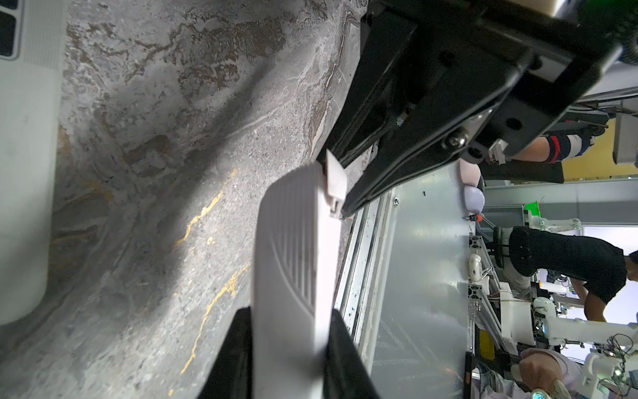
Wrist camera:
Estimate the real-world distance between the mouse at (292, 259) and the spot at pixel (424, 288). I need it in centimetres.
Around 43.0 centimeters, point to point.
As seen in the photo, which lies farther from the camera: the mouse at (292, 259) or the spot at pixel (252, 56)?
The spot at pixel (252, 56) sits farther back.
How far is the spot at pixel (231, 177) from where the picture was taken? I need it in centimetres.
17.1 centimeters or so.
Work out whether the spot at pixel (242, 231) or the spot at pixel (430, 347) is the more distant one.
It's the spot at pixel (430, 347).
